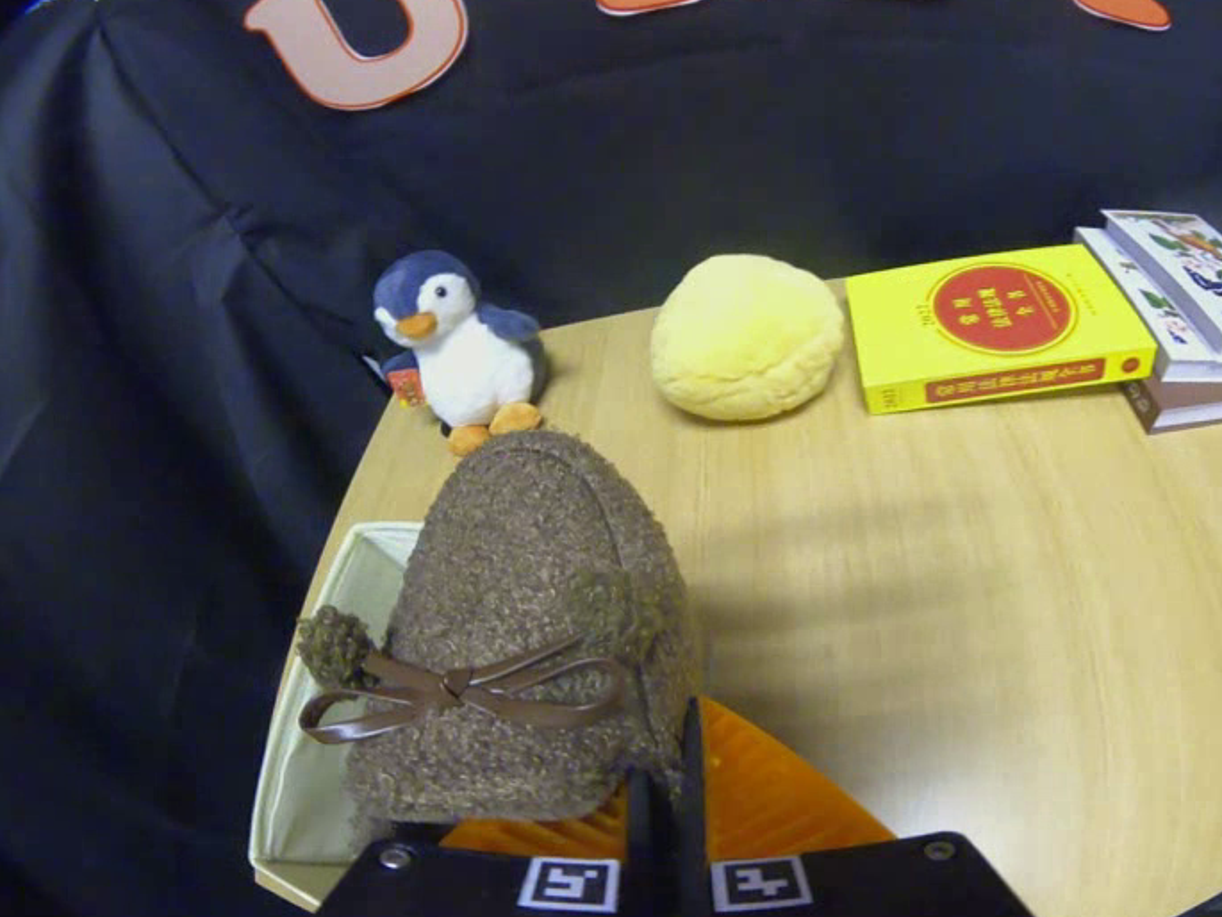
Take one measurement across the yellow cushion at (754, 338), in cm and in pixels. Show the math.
Real size ≈ 16.8 cm
Opposite edges: (650, 338), (848, 338)
Size in pixels = 848 − 650 = 198 px
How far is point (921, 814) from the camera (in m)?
0.286
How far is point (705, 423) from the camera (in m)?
0.542
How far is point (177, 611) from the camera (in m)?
0.642
